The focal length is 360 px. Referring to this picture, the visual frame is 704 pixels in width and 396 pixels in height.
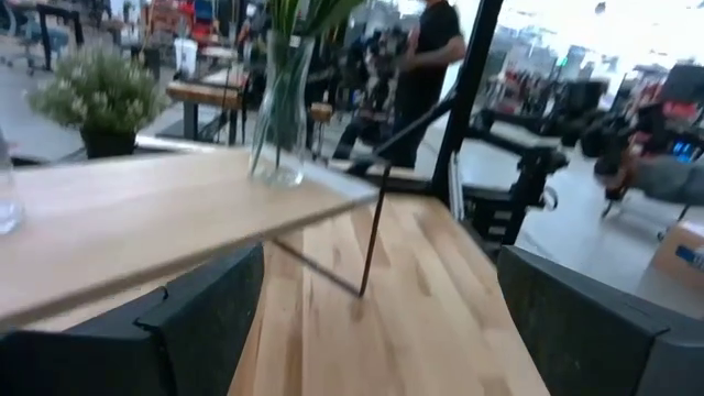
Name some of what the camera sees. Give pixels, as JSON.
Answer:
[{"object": "person", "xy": [428, 55]}]

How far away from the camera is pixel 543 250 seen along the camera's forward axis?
2.730 metres

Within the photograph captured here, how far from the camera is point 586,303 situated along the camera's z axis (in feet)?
0.236

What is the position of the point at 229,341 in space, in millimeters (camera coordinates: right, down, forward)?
(-29, 33, 83)

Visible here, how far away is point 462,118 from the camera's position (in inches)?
30.46

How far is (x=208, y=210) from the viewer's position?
297 millimetres

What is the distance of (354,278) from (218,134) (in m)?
2.186

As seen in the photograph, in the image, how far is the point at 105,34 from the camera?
446.6 centimetres

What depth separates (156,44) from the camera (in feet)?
15.303

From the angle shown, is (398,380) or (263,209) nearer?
(263,209)

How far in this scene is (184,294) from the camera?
7.1 cm

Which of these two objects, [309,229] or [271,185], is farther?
[309,229]

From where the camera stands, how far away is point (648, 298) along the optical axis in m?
2.307

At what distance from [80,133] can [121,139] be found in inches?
2.54

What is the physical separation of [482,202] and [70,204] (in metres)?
0.801

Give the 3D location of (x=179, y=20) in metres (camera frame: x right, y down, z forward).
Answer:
(-2.273, -2.355, 4.599)

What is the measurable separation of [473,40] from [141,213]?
0.677m

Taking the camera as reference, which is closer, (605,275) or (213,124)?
(213,124)
